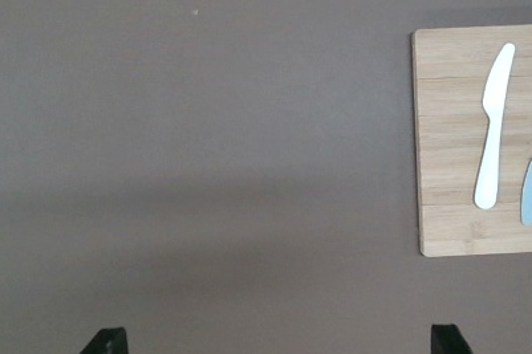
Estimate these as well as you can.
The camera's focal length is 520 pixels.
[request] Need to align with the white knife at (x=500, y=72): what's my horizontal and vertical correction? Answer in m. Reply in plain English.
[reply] 0.208 m right and 0.095 m up.
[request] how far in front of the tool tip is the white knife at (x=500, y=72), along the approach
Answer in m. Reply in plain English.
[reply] Still 0.376 m.
